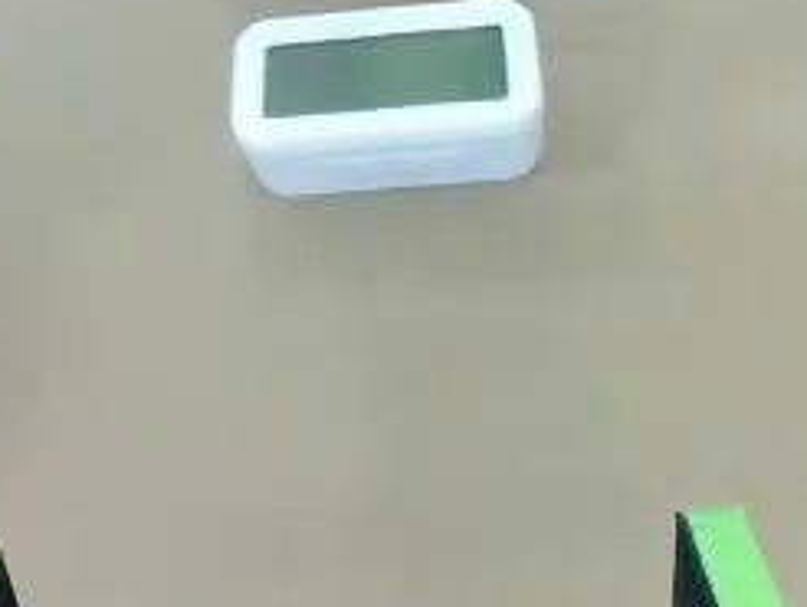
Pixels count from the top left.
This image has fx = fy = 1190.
Width of the clock located at (388, 100) greater than 4.4 centimetres?
Answer: Yes.
What's the physical length of the clock located at (388, 100)? Use centimeters.
Answer: Approximately 13.3 centimetres.
Depth reading at the clock located at (388, 100)? Use centimeters.
Answer: Approximately 51.5 centimetres.
